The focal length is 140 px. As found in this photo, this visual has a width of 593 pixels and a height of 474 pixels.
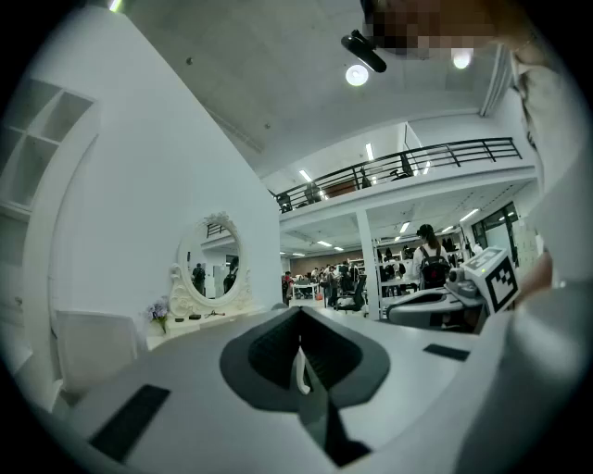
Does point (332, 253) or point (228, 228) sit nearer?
point (228, 228)

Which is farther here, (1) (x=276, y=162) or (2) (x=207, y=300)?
(1) (x=276, y=162)

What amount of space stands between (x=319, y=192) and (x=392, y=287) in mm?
2685

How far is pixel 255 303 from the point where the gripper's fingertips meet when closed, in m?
1.194

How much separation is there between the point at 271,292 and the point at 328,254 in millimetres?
4508

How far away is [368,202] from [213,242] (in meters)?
2.768

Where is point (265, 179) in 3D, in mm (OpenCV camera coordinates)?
(-1128, -2115, 4804)

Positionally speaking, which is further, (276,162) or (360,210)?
(276,162)

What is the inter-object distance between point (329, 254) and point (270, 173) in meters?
3.816

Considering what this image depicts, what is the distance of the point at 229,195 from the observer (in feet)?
3.331

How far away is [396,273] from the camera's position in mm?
2514

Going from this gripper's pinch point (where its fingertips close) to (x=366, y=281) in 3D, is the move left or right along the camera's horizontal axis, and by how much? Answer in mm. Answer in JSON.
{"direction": "right", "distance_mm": 1308}

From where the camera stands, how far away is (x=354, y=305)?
218.9 cm

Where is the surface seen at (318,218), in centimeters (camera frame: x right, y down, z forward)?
(49.1, -41.2, 311.3)

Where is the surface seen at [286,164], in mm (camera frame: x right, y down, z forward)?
(-318, -2388, 4263)

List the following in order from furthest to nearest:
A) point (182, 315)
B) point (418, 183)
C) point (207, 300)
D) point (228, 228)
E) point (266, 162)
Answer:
point (266, 162), point (418, 183), point (228, 228), point (207, 300), point (182, 315)

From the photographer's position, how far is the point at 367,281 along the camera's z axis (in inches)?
94.51

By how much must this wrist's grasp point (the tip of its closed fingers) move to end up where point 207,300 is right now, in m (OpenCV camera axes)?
(-0.574, 0.349, 0.645)

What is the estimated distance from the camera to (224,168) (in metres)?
0.986

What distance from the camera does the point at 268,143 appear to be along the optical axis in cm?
354.8

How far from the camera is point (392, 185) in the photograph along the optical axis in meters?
2.349

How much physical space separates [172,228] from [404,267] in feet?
11.591

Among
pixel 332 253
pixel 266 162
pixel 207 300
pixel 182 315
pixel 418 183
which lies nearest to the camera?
pixel 182 315

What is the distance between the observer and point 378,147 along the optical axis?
135.69 inches

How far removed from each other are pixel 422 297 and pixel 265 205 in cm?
142.2

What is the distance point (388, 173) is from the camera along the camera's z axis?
2.814m

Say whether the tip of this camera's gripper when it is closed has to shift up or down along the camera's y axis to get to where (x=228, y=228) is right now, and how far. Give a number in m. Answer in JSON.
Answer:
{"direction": "up", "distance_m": 0.121}
